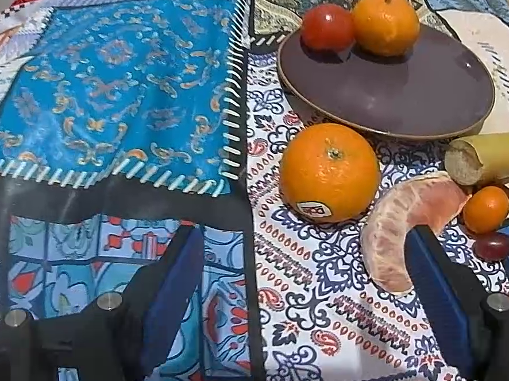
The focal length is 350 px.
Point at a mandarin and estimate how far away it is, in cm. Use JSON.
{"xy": [386, 23], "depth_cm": 29.4}
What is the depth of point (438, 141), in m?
0.264
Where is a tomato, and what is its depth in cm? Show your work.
Location: (328, 26)
Endpoints: (300, 28), (354, 28)
Span in the image = 354 − 300 = 54 px
Physical span ≈ 4.8 cm
Distance = focal length × physical span ÷ span in the image = 350 × 4.8 ÷ 54 = 31.1 cm
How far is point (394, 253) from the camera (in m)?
0.191
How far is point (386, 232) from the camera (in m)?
0.194
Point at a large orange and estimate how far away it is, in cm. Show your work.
Location: (330, 172)
Endpoints: (279, 173), (381, 173)
Span in the image = 381 − 279 = 102 px
Physical span ≈ 6.1 cm
Distance = focal length × physical span ÷ span in the image = 350 × 6.1 ÷ 102 = 20.9 cm
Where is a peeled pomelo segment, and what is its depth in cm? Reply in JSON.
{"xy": [397, 229], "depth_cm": 19.6}
